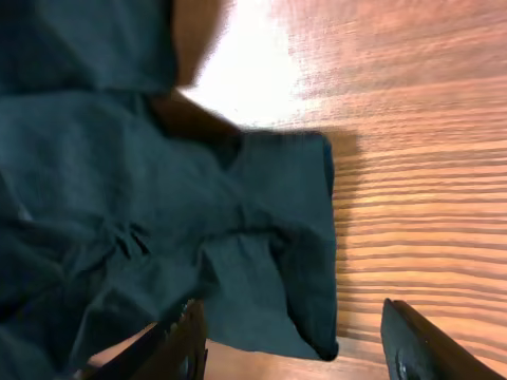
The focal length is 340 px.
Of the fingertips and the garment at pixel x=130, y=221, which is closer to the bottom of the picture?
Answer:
The fingertips are nearer the bottom of the picture than the garment at pixel x=130, y=221.
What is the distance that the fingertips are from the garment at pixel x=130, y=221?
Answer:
The Euclidean distance from the gripper fingertips to the garment at pixel x=130, y=221 is 220 millimetres.
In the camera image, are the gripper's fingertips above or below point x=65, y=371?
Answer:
In the camera image, the gripper's fingertips are above point x=65, y=371.
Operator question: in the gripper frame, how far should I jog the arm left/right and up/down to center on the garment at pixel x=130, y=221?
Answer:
The in-plane displacement from the gripper axis to the garment at pixel x=130, y=221 amounts to 136 millimetres left and 63 millimetres down.
